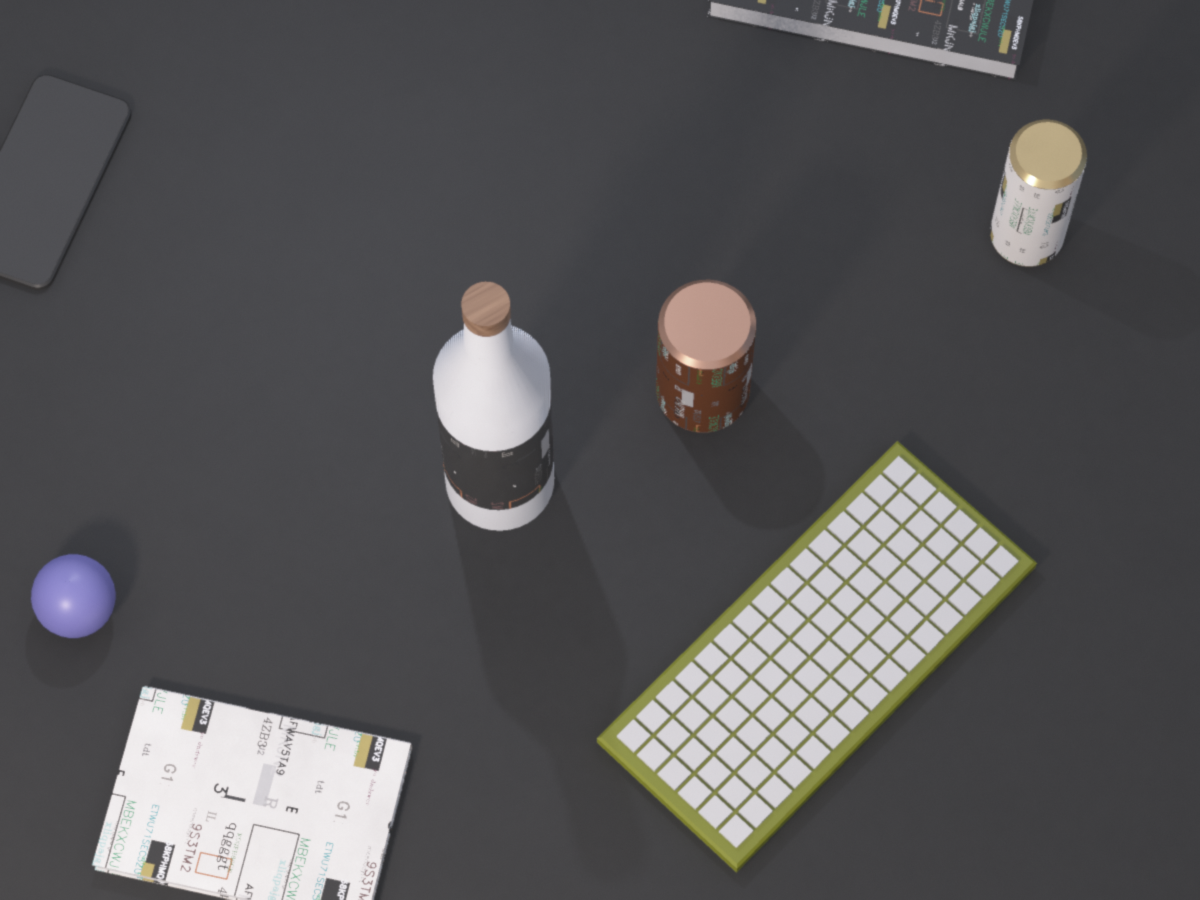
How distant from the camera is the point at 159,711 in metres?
2.33

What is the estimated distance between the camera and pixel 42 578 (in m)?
2.33

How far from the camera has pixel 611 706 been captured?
7.687 feet

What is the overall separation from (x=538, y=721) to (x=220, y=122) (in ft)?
1.68

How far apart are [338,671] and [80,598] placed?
182mm

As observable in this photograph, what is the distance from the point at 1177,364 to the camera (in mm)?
2435

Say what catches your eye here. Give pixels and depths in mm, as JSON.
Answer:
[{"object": "can", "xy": [705, 355], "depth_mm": 2306}, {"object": "book", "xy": [250, 803], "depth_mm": 2305}]

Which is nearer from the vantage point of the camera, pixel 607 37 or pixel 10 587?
pixel 10 587

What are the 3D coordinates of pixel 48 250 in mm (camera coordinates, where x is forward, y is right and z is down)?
(2461, -395, -143)

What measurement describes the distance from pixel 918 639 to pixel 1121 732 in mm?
151

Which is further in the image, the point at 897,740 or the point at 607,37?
the point at 607,37

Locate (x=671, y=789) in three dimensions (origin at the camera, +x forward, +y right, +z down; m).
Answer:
(2.307, 0.048, 0.228)

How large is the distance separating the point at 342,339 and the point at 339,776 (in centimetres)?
32.6

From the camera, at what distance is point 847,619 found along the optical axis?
235.1 centimetres

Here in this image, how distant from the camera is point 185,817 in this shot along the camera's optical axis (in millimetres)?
2301

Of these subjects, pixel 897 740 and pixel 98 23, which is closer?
pixel 897 740

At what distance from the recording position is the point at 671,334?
7.584 ft

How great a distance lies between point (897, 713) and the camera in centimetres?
234.1
